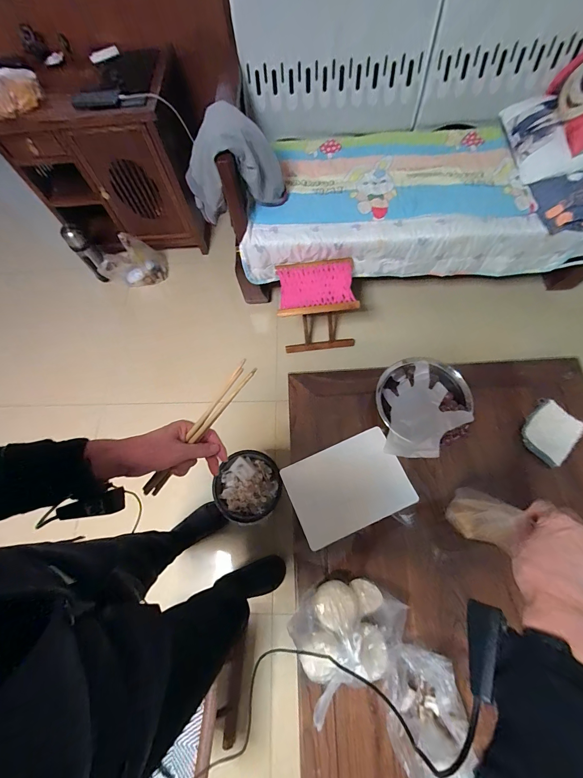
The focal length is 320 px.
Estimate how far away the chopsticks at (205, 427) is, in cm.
44.8
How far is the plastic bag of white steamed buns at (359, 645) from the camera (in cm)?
61.9
